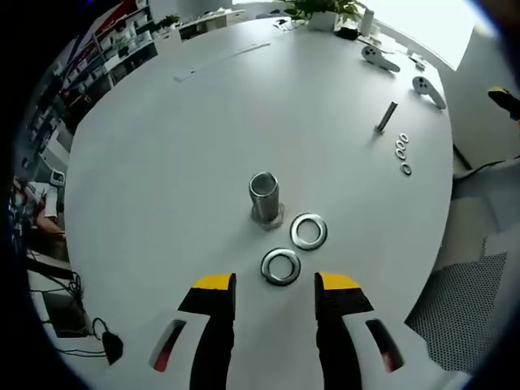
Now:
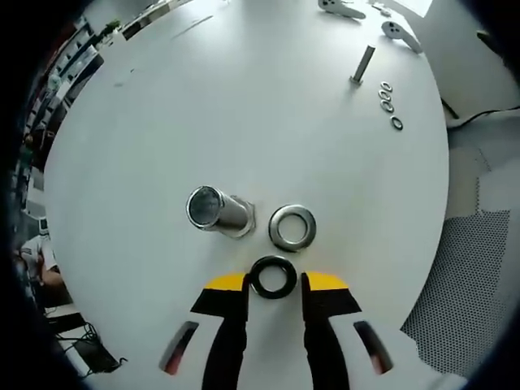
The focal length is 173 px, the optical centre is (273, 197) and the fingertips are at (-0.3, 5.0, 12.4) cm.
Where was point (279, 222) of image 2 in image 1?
[299, 224]
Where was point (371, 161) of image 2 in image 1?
[380, 195]
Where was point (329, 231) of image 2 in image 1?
[339, 241]
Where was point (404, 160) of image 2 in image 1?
[407, 200]
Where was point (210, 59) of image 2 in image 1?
[262, 84]
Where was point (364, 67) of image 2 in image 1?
[387, 119]
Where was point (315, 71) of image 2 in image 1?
[347, 116]
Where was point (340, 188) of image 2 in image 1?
[351, 210]
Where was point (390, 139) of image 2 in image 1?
[399, 181]
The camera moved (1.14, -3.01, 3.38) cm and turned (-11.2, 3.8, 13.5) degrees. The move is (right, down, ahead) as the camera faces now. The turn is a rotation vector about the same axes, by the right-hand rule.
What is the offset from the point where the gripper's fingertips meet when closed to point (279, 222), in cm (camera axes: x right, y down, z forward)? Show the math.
In image 1: (299, 224)
Lens distortion: small
Without the rotation = (299, 224) rotated by (11.2, -3.8, -13.5) degrees = (289, 185)
Parallax in y = 185 - 222 = -37 px
Pixels from centre = 185 - 197 = -12 px
Depth = (focal length * move down - pixels from centre * move ahead) / parallax = (173 * (-3.01) - (-12) * 3.38) / (-37) = (-520.73 - (-40.56)) / (-37) = -480.17 / (-37) = 13.0 cm
Right of the camera = (x - centre x) * depth / focal length = (279 - 273) * 13.0 / 173 = 0.5 cm
Down from the camera = (y - centre y) * depth / focal length = (222 - 197) * 13.0 / 173 = 1.9 cm
From the fingertips = (right, down, depth) - fingertips = (0.5, 1.9, 13.0) - (-0.3, 5.0, 12.4) = (0.8, -3.1, 0.6) cm
If I closed now, would that point be between the fingertips? no
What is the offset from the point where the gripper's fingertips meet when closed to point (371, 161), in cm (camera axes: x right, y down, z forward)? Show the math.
In image 1: (380, 195)
Lens distortion: significant, but it mostly cancels in the depth
Without the rotation = (380, 195) rotated by (11.2, -3.8, -13.5) degrees = (361, 138)
Parallax in y = 138 - 161 = -23 px
Pixels from centre = 138 - 197 = -59 px
Depth = (focal length * move down - pixels from centre * move ahead) / parallax = (173 * (-3.01) - (-59) * 3.38) / (-23) = (-520.73 - (-199.42)) / (-23) = -321.31 / (-23) = 14.0 cm
Right of the camera ~ 9.2 cm
Down from the camera ~ -3.4 cm
From the fingertips = (right, down, depth) - fingertips = (9.2, -3.4, 14.0) - (-0.3, 5.0, 12.4) = (9.5, -8.4, 1.6) cm
If I closed now, would that point be between the fingertips? no
